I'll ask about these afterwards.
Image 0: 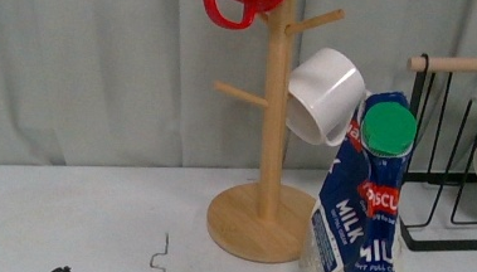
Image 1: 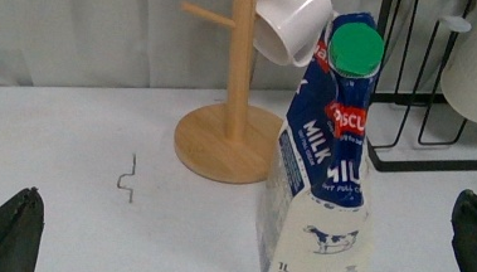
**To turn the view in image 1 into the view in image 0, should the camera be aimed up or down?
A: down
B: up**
B

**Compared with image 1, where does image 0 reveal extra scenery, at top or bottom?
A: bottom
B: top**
B

